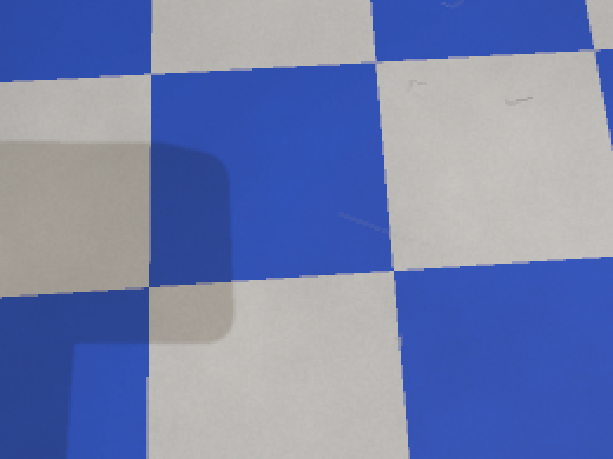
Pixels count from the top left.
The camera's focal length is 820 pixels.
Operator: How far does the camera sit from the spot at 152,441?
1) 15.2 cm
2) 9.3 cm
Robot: 1
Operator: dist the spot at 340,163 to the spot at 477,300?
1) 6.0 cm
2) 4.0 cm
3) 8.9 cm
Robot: 2
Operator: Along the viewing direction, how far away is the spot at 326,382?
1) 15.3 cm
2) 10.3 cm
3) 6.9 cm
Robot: 1
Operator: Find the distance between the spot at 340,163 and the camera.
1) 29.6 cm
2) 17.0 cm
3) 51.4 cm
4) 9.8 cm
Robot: 2
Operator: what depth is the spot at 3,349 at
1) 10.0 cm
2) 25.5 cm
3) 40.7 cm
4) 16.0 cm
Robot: 4
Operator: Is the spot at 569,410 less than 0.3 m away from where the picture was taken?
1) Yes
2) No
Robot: 1
